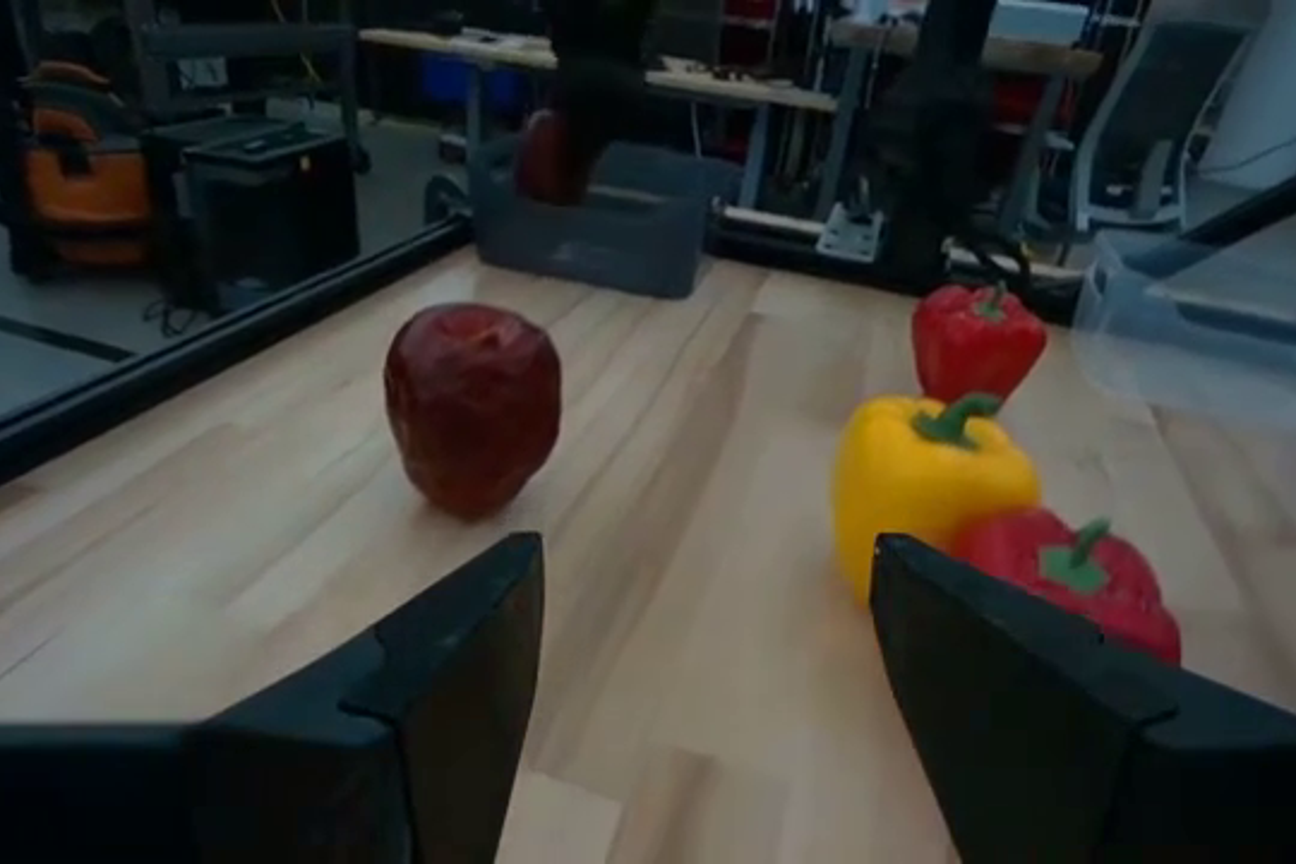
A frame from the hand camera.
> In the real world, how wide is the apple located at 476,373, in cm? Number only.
7
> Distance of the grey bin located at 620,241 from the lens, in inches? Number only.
22
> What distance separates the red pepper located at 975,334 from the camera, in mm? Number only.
428
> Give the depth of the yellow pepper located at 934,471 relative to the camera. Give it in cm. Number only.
27
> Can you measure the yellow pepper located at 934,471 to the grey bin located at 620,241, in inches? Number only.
14
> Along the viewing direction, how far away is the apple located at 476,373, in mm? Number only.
295
